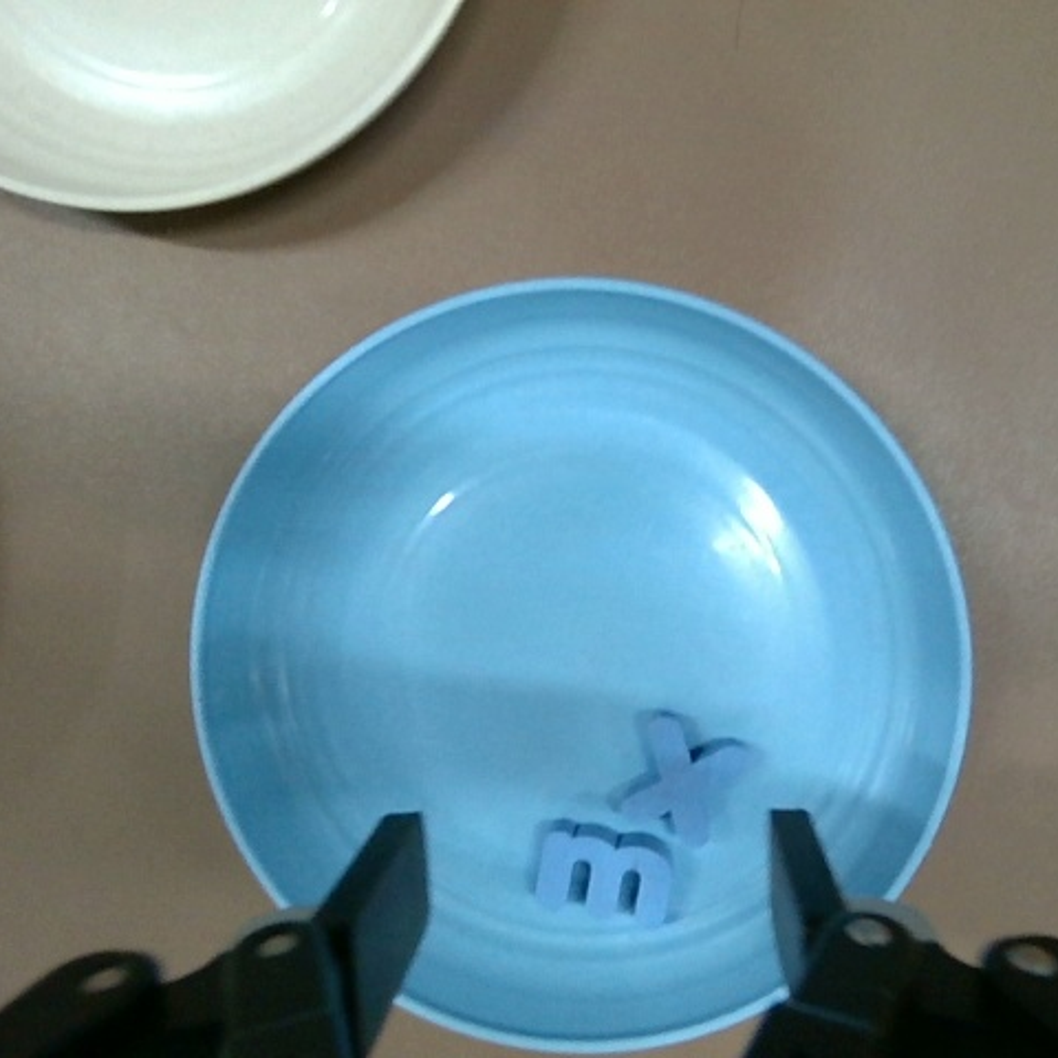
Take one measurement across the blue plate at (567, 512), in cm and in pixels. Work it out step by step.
Physical size ≈ 19.6 cm
Edges: (288, 903), (871, 414)
Size in the image = √((871 - 288)² + (903 - 414)²) = 761 px
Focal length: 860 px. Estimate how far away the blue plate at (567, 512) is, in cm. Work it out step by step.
Distance = focal length · physical size / size in the image = 860 · 19.6 / 761 = 22.1 cm
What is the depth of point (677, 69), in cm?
23.3
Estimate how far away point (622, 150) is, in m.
0.23
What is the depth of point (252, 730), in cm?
22.6
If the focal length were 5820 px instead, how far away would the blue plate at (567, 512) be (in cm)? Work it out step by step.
Distance = focal length · physical size / size in the image = 5820 · 19.6 / 761 = 149.9 cm
